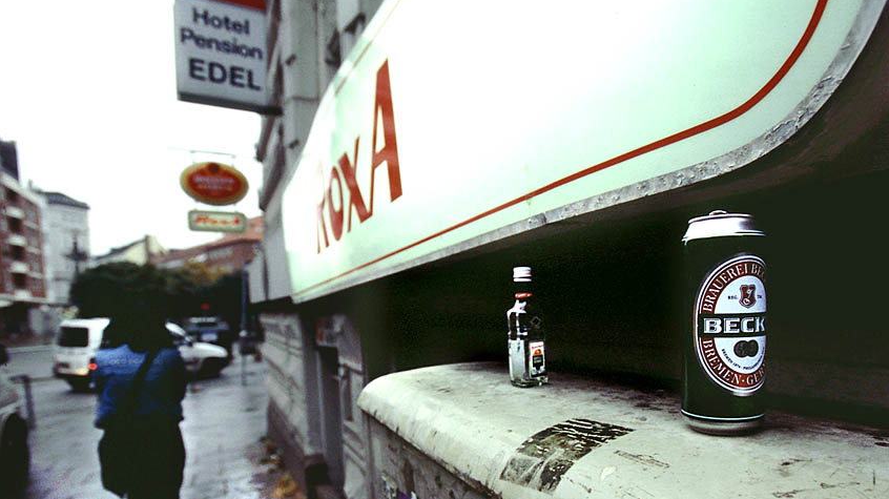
Check the length of the beck's beer can at column 723, row 325. Report lengths in inches. No need to be exact. Just the number. 7
For the beck's beer can at column 723, row 325 and the small glass bottle at column 525, row 334, which is farther from the camera? small glass bottle
Could you tell me how long the small glass bottle at column 525, row 334 is in the real world? Report lengths in inches. No need to be exact. Just the number. 5
How much distance lies between the beck's beer can at column 723, row 325 and the small glass bottle at column 525, row 334, point to point? Report lengths in inches. No need to be exact. Just the number. 9
